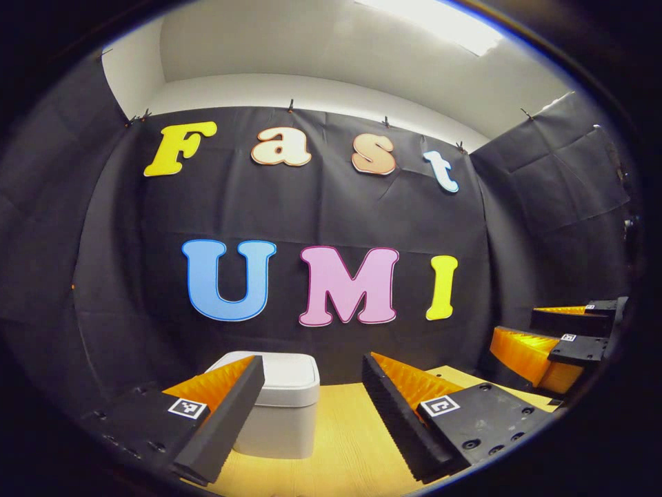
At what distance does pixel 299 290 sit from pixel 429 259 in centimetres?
53.9

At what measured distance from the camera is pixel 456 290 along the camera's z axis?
86.1 cm

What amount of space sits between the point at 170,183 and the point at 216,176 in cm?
19.2

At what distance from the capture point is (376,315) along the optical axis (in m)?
0.770

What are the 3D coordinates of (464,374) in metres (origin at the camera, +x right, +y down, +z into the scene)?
(0.607, 0.613, 0.682)

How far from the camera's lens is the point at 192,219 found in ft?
2.118

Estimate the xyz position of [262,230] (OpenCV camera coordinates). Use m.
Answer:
(-0.230, -0.068, 0.712)

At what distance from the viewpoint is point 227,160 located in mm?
705

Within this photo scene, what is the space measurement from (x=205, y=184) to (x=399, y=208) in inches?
29.52

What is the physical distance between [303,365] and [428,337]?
26.02 inches

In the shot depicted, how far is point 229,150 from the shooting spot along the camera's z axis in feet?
2.341

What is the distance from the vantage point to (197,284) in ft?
2.074

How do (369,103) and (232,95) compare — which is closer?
(232,95)

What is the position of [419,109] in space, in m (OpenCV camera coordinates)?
(0.896, -1.522, 1.602)

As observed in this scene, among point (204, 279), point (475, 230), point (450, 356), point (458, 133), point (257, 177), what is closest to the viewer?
point (204, 279)

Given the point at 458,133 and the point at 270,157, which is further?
the point at 458,133

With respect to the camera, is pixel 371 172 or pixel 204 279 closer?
pixel 204 279

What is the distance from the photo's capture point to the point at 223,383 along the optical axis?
0.091m

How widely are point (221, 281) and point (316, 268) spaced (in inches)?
12.87

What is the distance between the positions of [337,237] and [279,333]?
43.0 cm

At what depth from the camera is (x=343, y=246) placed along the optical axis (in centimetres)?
77.1

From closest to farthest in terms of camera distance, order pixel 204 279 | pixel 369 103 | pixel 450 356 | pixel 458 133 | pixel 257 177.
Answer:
pixel 204 279
pixel 257 177
pixel 450 356
pixel 369 103
pixel 458 133

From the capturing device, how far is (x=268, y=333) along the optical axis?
68.6cm
